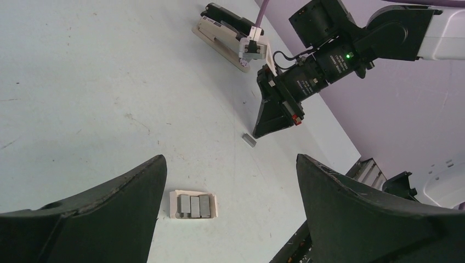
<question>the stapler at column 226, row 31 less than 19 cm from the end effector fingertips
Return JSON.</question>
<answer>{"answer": false}</answer>
